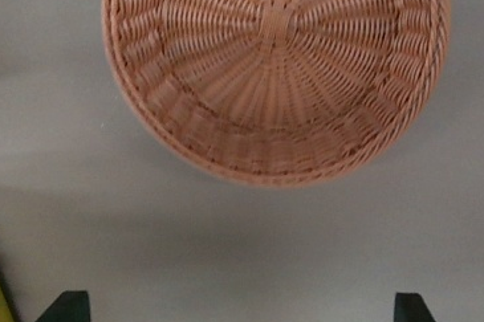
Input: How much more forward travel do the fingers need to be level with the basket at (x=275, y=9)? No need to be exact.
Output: The basket at (x=275, y=9) is 33 centimeters ahead.
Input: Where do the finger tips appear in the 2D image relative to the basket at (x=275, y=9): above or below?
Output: The finger tips appear below the basket at (x=275, y=9) in the 2D image.
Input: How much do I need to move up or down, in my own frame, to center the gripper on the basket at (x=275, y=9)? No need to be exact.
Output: 11 centimeters up.
